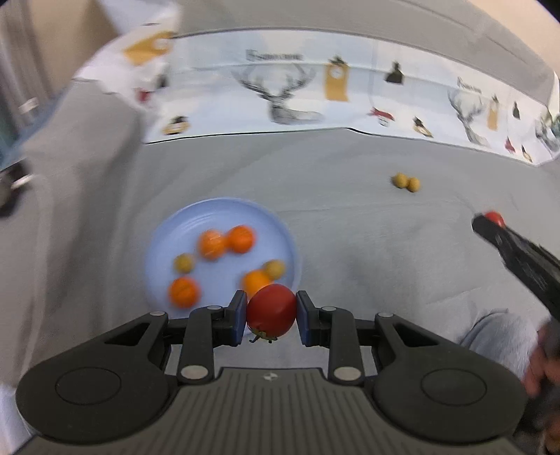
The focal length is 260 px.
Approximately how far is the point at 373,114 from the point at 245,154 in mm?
349

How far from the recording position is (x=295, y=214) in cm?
39.8

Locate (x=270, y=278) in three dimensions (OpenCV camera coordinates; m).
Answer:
(-0.003, 0.053, 0.313)

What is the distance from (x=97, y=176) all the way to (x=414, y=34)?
76.8cm

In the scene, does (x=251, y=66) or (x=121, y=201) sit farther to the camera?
(x=251, y=66)

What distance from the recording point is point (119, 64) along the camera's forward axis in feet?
1.19

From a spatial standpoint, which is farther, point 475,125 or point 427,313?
point 475,125

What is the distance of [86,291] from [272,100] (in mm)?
546

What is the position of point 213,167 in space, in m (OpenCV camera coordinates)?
(-0.104, -0.117, 0.438)

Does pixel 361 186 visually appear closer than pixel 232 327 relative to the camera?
No

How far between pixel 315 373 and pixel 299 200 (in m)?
0.36

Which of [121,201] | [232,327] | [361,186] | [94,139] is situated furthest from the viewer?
[361,186]

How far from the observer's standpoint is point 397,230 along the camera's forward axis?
0.39 metres

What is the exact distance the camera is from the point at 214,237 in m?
0.32

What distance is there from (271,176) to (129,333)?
0.39 meters

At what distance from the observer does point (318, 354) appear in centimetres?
28.3

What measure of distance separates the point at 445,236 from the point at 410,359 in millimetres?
430

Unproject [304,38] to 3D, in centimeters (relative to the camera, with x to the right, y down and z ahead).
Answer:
(7.4, -45.4, 47.4)

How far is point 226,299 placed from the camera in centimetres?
31.1

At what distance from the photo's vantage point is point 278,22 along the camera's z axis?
0.44 m

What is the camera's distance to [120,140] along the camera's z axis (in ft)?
1.13

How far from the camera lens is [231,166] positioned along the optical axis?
442mm

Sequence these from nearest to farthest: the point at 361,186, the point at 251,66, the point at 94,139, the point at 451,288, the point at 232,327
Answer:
the point at 232,327 → the point at 94,139 → the point at 451,288 → the point at 361,186 → the point at 251,66
